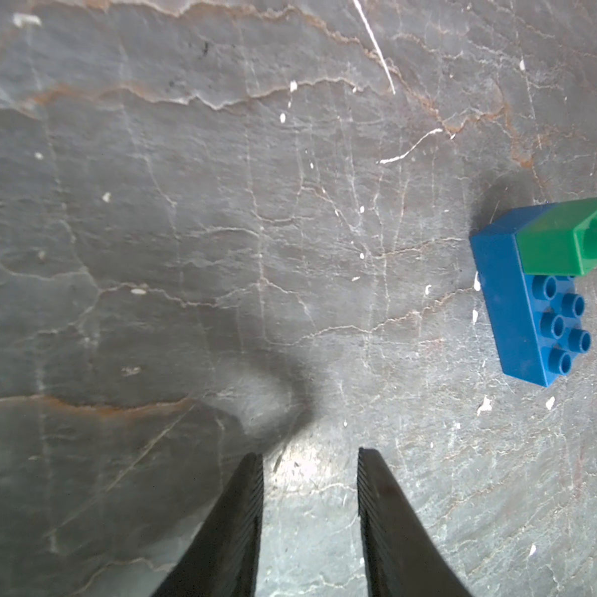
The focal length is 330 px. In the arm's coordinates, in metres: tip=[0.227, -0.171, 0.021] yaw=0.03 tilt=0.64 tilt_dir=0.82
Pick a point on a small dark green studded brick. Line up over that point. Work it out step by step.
Small dark green studded brick: pixel (576, 235)
Going straight down, the gripper lands at: (292, 453)
Offset right in the image ≈ 0.081 m
Offset up in the image ≈ 0.065 m
Image right, in the arm's axes = (cos(yaw), sin(yaw)) = (cos(0.03), sin(0.03)) = (1.000, 0.030)
Image up, in the arm's axes = (-sin(yaw), cos(yaw)) = (-0.030, 1.000)
Move = offset right × image right + offset up × image up = 0.081 × (1.000, 0.030) + 0.065 × (-0.030, 1.000) = (0.079, 0.067) m
New position = tip + move = (0.227, -0.171) + (0.079, 0.067) = (0.306, -0.104) m
Length of the move = √(0.079² + 0.067²) = 0.104 m
Already lined up (within 0.02 m)? 0.104 ≥ 0.02, so no
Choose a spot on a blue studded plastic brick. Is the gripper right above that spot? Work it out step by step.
Blue studded plastic brick: pixel (536, 305)
Going straight down, the gripper lands at: (292, 453)
Offset right in the image ≈ 0.095 m
Offset up in the image ≈ 0.042 m
Image right, in the arm's axes = (cos(yaw), sin(yaw)) = (cos(0.03), sin(0.03)) = (1.000, 0.030)
Image up, in the arm's axes = (-sin(yaw), cos(yaw)) = (-0.030, 1.000)
Move = offset right × image right + offset up × image up = 0.095 × (1.000, 0.030) + 0.042 × (-0.030, 1.000) = (0.094, 0.045) m
New position = tip + move = (0.227, -0.171) + (0.094, 0.045) = (0.321, -0.126) m
Length of the move = √(0.094² + 0.045²) = 0.104 m
Lined up (within 0.02 m)? 0.104 ≥ 0.02, so no
